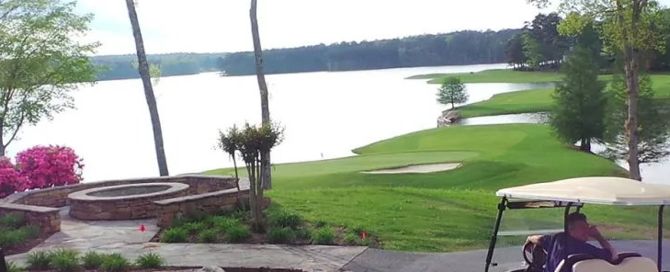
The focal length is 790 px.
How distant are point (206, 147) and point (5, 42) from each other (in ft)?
85.9

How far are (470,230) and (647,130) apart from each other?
32.5m

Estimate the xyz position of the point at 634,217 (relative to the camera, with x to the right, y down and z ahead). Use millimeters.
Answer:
(7227, 1961, 18597)

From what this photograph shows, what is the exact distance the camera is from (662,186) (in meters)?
7.03

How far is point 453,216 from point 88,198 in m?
7.78

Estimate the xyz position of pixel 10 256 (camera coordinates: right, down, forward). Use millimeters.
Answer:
(-5126, 1906, 13161)

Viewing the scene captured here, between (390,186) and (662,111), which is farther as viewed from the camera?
(662,111)

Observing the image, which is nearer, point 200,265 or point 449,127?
point 200,265

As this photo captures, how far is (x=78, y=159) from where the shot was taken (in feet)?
70.3

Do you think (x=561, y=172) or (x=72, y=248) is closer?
(x=72, y=248)

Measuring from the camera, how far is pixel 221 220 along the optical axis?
50.8ft

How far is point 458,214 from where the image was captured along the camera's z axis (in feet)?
59.0

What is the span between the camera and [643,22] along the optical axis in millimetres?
25057

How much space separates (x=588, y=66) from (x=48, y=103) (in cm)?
3195

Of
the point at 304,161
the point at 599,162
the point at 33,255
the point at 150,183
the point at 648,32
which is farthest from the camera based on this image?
the point at 304,161

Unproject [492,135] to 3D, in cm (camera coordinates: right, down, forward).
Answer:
(1033, -4, 5103)

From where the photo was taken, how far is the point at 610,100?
51.9m

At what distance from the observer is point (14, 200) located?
1723 centimetres

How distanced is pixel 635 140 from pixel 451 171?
30.2 feet

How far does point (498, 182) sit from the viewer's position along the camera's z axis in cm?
3085

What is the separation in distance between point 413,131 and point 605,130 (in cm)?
1722

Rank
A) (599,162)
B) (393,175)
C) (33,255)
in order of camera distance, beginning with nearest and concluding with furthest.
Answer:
(33,255), (393,175), (599,162)

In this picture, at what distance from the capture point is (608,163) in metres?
38.7
